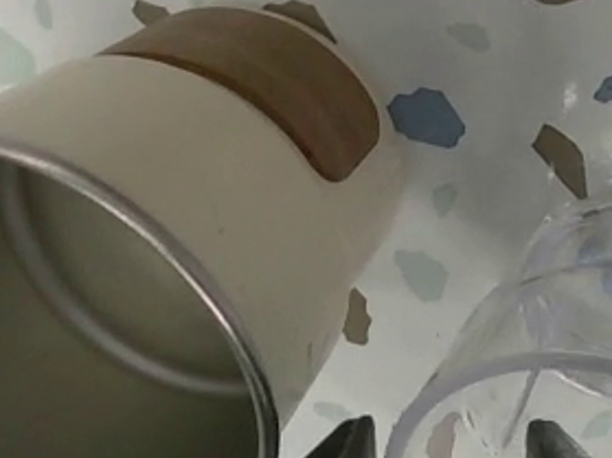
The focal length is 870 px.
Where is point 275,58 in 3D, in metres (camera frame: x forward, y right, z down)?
(0.162, -0.005, -0.030)

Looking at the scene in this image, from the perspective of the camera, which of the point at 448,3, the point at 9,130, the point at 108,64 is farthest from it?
the point at 448,3

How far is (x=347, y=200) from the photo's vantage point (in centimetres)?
15.9

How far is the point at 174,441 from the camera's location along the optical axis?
6.62 inches

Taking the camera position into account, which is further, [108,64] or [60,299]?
[60,299]

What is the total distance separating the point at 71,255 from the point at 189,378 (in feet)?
0.12

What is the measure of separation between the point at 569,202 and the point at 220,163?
3.20 inches

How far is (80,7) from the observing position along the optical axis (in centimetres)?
20.4

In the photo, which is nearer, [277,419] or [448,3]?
[277,419]

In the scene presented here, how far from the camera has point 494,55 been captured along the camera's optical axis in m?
0.17

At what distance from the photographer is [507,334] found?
127 millimetres

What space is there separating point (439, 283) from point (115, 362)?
73 millimetres

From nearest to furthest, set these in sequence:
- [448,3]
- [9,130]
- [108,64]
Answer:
[9,130] → [108,64] → [448,3]

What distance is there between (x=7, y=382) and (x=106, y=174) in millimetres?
73

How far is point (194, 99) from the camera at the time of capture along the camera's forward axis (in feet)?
0.46

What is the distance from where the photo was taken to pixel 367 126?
0.17 m

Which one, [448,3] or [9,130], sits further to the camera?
[448,3]

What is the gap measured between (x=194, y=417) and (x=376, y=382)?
0.207 ft

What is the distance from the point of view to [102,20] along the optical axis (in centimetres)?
20.4

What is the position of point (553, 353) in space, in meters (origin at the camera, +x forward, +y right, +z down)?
(0.116, 0.034, 0.017)

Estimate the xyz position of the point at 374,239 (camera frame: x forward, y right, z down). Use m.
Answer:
(0.178, 0.014, 0.002)

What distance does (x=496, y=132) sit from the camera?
0.581ft

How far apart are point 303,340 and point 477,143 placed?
0.07 meters
